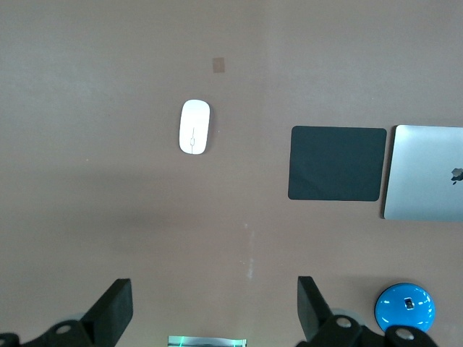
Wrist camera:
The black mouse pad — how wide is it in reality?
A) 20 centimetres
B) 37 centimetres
A
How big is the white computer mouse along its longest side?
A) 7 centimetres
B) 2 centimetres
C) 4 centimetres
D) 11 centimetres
D
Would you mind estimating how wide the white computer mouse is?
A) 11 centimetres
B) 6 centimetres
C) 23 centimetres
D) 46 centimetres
B
